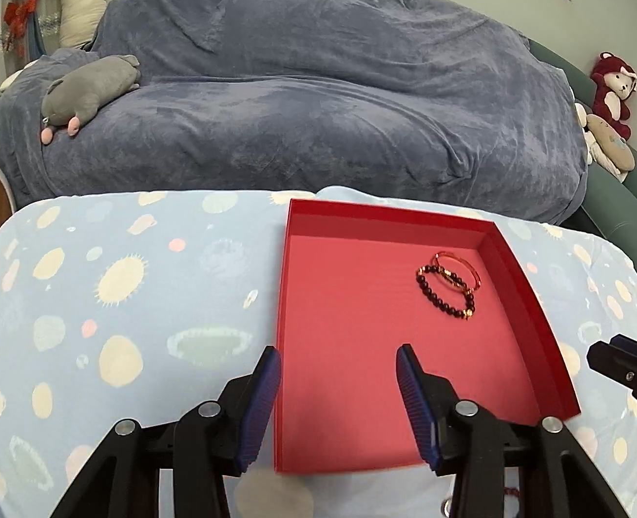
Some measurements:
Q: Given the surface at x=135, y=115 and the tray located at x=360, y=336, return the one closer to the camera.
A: the tray located at x=360, y=336
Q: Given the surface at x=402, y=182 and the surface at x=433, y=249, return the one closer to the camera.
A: the surface at x=433, y=249
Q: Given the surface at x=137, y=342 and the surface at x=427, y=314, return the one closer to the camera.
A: the surface at x=137, y=342
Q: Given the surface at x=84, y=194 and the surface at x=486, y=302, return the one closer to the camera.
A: the surface at x=486, y=302
